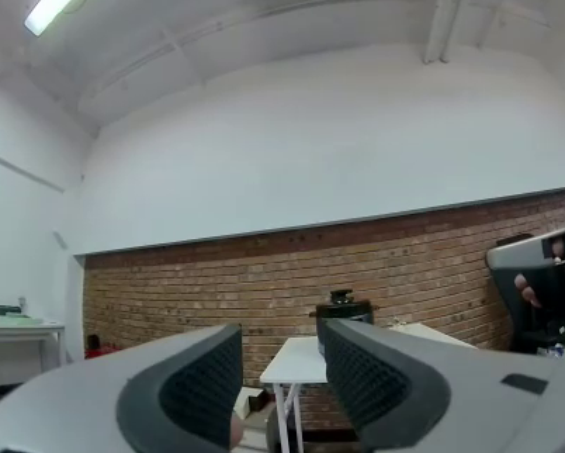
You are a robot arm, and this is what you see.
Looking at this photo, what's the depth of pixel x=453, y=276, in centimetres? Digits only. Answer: 110.3
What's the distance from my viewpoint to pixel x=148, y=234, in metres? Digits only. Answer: 1.567
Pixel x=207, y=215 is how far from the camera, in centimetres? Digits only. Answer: 145.9
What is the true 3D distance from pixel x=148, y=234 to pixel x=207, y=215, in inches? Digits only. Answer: 23.0
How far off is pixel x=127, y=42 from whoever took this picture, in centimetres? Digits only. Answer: 135.5
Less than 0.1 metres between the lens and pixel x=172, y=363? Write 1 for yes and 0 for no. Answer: 1
